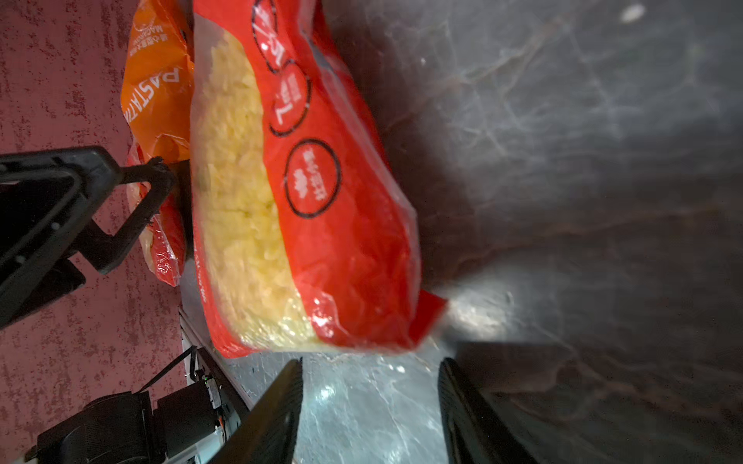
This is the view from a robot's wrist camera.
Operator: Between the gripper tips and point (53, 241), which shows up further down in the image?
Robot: The gripper tips.
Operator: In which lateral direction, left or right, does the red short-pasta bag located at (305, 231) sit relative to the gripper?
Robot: Left.
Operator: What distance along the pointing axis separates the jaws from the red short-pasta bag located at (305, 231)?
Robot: Approximately 11 millimeters.
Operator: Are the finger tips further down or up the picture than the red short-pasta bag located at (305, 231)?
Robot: Down.
